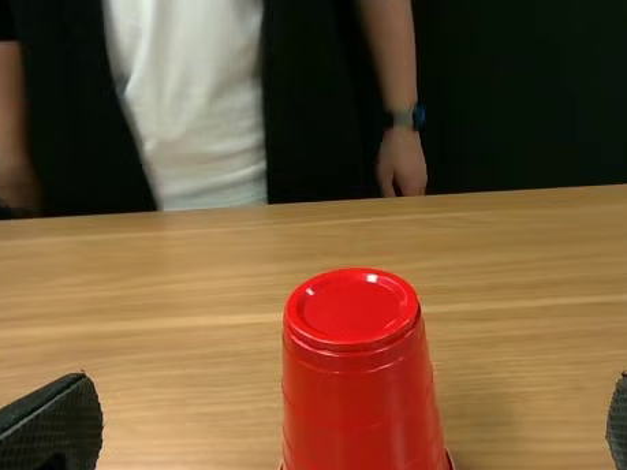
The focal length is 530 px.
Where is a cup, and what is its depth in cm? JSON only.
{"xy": [368, 467], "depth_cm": 23.1}
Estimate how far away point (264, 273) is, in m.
0.497
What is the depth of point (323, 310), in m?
0.240
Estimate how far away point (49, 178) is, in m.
0.695
